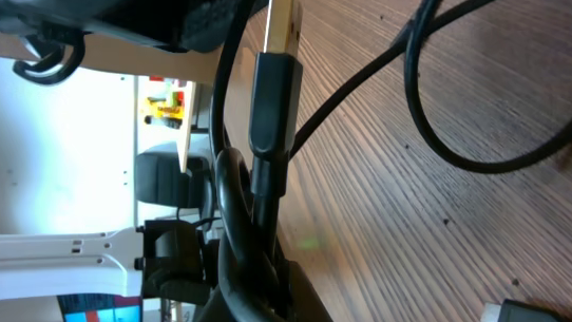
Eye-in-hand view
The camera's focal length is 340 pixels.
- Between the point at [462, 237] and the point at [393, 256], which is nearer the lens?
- the point at [462, 237]
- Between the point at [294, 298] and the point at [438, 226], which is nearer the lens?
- the point at [294, 298]
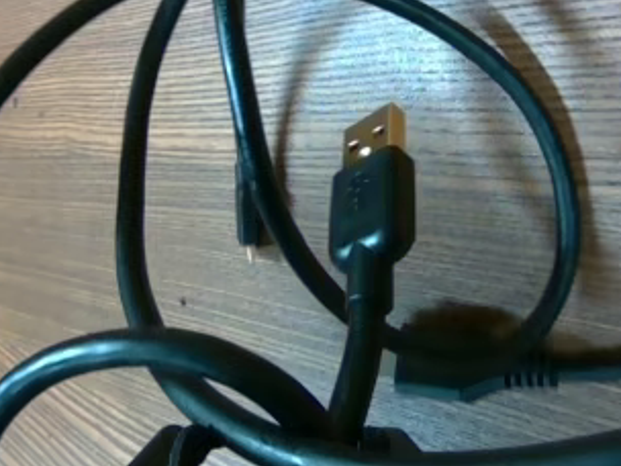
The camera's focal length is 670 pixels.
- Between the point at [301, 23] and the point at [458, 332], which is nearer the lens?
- the point at [458, 332]
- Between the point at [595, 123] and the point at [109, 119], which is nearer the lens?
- the point at [595, 123]
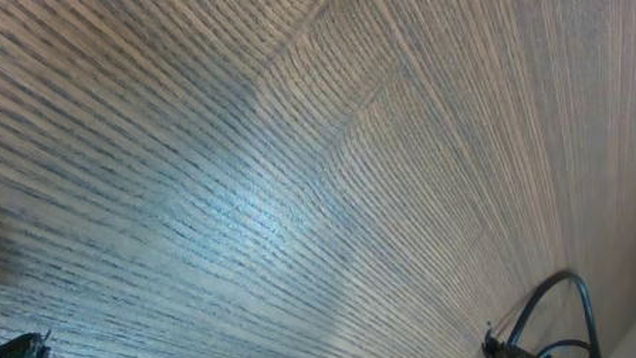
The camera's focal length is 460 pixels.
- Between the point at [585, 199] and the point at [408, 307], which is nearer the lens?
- the point at [408, 307]
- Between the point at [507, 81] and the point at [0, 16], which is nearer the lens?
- the point at [0, 16]
